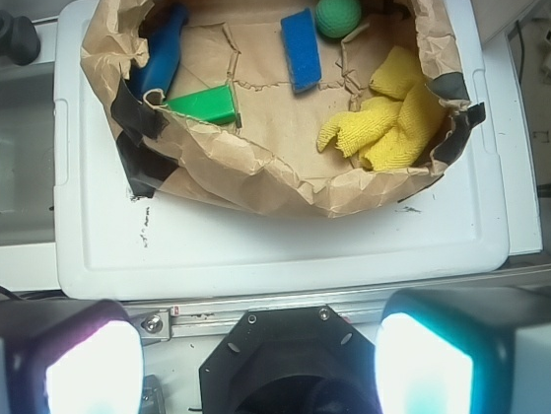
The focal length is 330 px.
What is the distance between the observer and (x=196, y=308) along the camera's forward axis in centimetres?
27.7

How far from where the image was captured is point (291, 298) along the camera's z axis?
28.2 centimetres

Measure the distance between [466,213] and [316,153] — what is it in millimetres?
147

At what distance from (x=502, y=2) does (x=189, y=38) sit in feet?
0.927

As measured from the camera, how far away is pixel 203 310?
0.277m

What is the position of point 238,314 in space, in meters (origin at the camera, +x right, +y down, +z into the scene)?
(-0.032, 0.093, 0.278)

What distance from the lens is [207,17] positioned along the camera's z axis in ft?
0.938

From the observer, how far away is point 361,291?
288 mm

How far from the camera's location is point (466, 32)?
0.313m

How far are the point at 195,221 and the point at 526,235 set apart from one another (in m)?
0.307

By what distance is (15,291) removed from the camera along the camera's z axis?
268 millimetres

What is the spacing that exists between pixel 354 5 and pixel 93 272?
1.055 ft

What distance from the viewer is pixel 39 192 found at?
277mm

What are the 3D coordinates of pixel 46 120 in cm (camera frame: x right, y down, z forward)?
(-21.5, -8.2, 28.2)

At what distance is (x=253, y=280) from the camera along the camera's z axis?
281 mm

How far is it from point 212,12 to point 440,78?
20.6cm

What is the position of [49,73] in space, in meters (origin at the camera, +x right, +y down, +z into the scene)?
(-0.216, -0.129, 0.284)

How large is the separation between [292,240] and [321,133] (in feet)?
0.310
